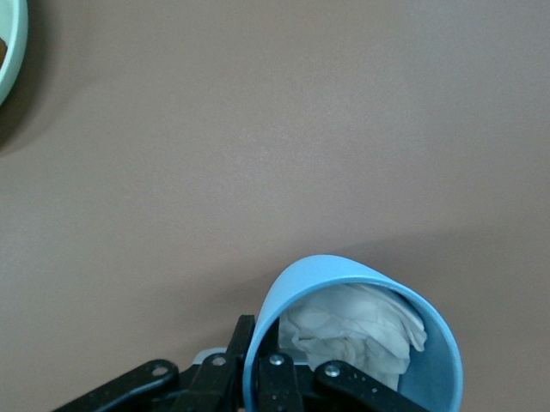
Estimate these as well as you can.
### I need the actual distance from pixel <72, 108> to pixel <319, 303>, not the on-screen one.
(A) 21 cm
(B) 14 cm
A

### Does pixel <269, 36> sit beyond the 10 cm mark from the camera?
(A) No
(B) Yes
B

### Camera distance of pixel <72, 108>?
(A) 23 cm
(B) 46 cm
A

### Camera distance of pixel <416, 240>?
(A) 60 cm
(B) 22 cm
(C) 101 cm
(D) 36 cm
B

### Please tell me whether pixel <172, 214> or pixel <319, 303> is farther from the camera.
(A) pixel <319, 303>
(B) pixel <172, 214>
B

